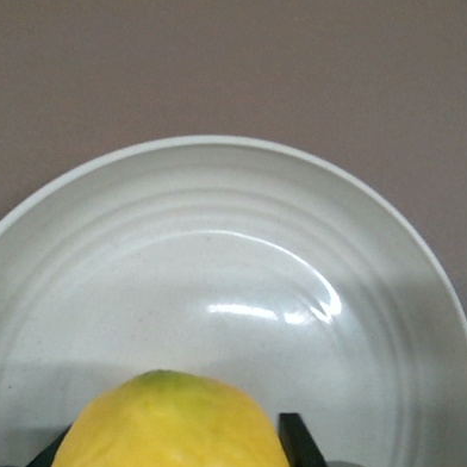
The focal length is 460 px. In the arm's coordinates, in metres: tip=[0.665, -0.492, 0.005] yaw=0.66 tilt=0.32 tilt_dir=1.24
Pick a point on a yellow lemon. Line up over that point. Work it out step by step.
Yellow lemon: at (168, 449)
Going straight down, the gripper lands at: (191, 444)
Gap right in the image ≈ -0.017 m
Gap up in the image ≈ 0.016 m
Image right, in the arm's axes = (cos(yaw), sin(yaw)) = (cos(0.66), sin(0.66)) = (0.790, 0.613)
Image up, in the arm's axes = (-sin(yaw), cos(yaw)) = (-0.613, 0.790)
Move = gap right × image right + gap up × image up = -0.017 × (0.790, 0.613) + 0.016 × (-0.613, 0.790) = (-0.023, 0.002) m
Goal = tip + move = (0.665, -0.492) + (-0.023, 0.002) = (0.642, -0.490) m
Distance to move = √((-0.023)² + 0.002²) = 0.023 m
Lined up before the move (within 0.02 m)? 0.023 ≥ 0.02, so no
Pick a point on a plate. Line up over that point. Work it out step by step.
Plate: at (193, 242)
Going straight down, the gripper lands at: (191, 444)
Gap right in the image ≈ 0.002 m
Gap up in the image ≈ 0.072 m
Image right, in the arm's axes = (cos(yaw), sin(yaw)) = (cos(0.66), sin(0.66)) = (0.790, 0.613)
Image up, in the arm's axes = (-sin(yaw), cos(yaw)) = (-0.613, 0.790)
Move = gap right × image right + gap up × image up = 0.002 × (0.790, 0.613) + 0.072 × (-0.613, 0.790) = (-0.043, 0.058) m
Goal = tip + move = (0.665, -0.492) + (-0.043, 0.058) = (0.622, -0.434) m
Distance to move = √((-0.043)² + 0.058²) = 0.072 m
Lined up before the move (within 0.02 m)? 0.072 ≥ 0.02, so no
